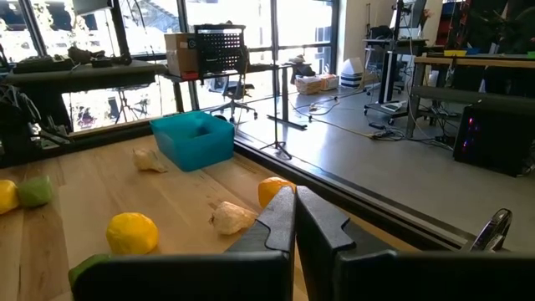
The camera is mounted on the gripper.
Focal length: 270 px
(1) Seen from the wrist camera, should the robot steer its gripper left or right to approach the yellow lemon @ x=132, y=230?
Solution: left
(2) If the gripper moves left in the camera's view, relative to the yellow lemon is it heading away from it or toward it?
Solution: toward it
